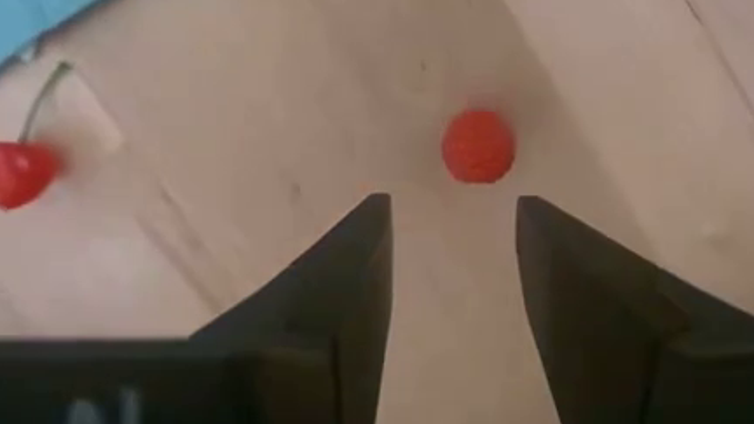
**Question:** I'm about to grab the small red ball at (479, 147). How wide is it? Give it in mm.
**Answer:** 22 mm or so.

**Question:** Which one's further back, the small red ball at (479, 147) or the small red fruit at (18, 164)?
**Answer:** The small red fruit.

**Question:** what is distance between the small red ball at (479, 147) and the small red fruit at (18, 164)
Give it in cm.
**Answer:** ~16.6 cm

